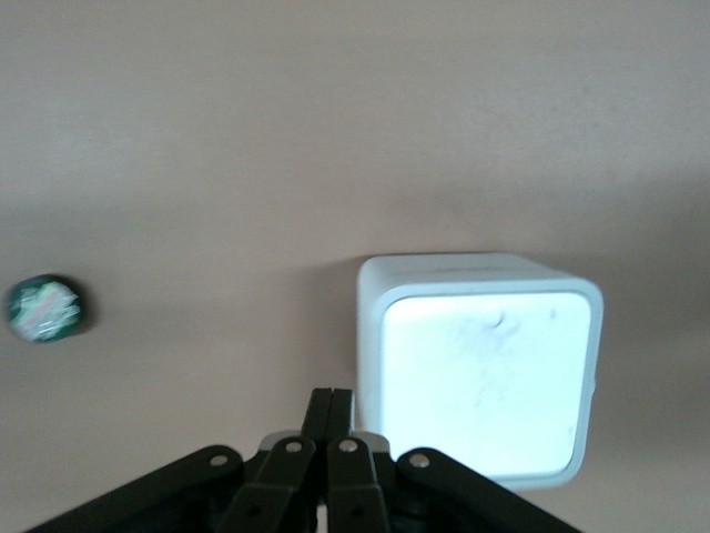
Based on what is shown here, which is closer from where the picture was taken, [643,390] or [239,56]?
[239,56]

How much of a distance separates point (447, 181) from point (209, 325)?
0.236 m

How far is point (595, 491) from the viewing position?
449 millimetres

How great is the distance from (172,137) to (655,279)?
0.439 meters

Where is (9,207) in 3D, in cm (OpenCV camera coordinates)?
(-27.1, -5.0, 33.1)

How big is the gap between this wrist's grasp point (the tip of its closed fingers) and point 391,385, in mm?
106

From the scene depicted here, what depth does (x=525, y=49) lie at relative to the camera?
33.8 centimetres

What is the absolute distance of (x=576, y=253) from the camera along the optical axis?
0.383m

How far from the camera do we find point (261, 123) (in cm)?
33.4

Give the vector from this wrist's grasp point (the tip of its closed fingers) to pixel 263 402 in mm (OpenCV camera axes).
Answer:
(-76, 57, 225)

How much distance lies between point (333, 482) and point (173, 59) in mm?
328

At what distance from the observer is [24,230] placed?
0.336 meters

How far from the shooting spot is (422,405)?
271 mm

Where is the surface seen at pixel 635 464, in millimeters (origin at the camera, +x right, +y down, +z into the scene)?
(289, 202, 445)

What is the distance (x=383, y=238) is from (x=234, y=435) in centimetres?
22.7

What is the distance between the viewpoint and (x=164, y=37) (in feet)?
1.027

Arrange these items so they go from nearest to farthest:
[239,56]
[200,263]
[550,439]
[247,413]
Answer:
1. [550,439]
2. [239,56]
3. [200,263]
4. [247,413]

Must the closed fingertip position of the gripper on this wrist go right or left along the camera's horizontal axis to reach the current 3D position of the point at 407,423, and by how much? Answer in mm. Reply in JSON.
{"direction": "right", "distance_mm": 42}

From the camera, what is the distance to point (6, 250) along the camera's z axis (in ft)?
1.111

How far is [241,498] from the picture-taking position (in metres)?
0.090

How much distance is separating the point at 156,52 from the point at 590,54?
1.109 ft

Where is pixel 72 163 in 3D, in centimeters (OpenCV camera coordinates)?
(-22.0, -8.3, 32.8)

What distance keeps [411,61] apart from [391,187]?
97 mm

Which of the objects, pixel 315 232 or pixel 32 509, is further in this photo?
pixel 32 509

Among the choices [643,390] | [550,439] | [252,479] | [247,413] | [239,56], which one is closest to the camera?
[252,479]

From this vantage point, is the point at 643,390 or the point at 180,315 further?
the point at 643,390

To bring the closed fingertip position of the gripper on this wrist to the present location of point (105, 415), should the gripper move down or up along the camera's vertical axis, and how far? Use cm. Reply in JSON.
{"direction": "down", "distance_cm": 6.6}
